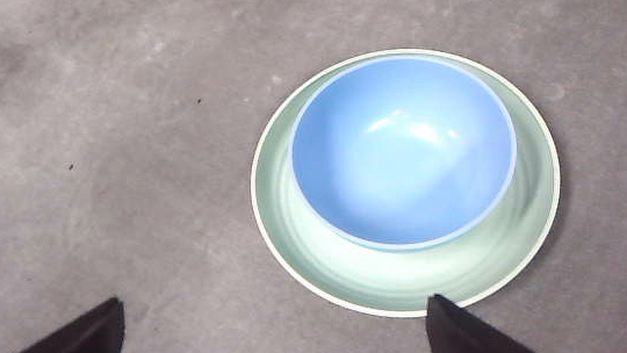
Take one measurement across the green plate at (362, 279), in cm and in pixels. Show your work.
True span: about 19.9 cm
Edge pixels: (255, 217), (553, 147)
Span in pixels = sqrt((553 - 255)^2 + (217 - 147)^2) = 306 px
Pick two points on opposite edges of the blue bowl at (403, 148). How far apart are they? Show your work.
True span: about 13.3 cm
Edge pixels: (303, 195), (505, 109)
Span in pixels = sqrt((505 - 303)^2 + (195 - 109)^2) = 220 px
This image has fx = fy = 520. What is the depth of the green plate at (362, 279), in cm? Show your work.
Distance from the camera = focal length * true span / span in pixels = 520 * 19.9 / 306 = 33.8 cm
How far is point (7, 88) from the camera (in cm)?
50.7
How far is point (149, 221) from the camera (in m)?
0.408
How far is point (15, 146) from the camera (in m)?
0.472
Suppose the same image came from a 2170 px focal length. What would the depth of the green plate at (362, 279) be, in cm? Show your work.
Distance from the camera = focal length * true span / span in pixels = 2170 * 19.9 / 306 = 141.1 cm
